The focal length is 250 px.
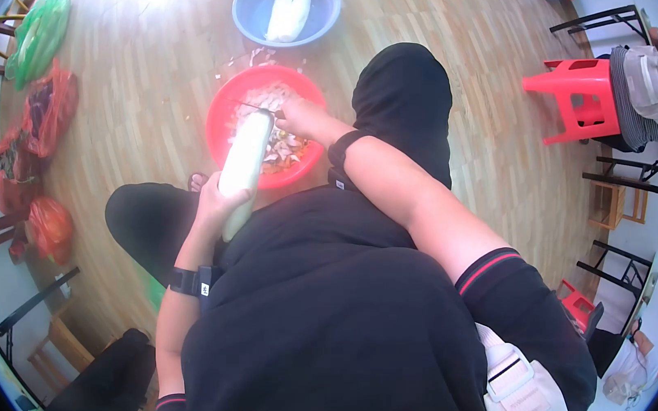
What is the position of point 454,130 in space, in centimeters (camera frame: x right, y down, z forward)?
(44.3, -25.8, 78.0)

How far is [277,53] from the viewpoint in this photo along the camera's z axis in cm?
64.4

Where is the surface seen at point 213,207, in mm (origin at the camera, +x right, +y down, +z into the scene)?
(-169, 4, 341)

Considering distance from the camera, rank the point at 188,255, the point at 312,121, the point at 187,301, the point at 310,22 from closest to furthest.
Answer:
1. the point at 187,301
2. the point at 188,255
3. the point at 312,121
4. the point at 310,22

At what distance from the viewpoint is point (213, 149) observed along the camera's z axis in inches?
23.33

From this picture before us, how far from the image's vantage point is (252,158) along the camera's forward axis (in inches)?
15.73

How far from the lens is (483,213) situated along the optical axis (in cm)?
87.5

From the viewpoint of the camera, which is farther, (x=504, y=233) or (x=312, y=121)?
(x=504, y=233)

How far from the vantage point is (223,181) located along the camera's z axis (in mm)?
379

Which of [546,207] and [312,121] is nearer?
[312,121]

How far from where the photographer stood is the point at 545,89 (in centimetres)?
80.4

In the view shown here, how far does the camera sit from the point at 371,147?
310 mm

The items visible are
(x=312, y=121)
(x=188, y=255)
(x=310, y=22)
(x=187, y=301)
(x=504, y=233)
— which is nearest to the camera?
(x=187, y=301)

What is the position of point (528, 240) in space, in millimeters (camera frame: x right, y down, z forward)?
(1010, 199, 967)

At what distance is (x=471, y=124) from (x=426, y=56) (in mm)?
620

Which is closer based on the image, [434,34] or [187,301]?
[187,301]

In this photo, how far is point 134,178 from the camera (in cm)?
63.3

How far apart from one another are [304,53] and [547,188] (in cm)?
128.0

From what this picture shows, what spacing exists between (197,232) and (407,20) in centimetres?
89.5

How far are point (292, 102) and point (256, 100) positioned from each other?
30.9 cm

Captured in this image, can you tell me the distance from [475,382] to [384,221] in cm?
21.3

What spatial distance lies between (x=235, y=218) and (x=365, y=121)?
0.817 feet

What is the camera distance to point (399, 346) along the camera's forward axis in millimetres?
140
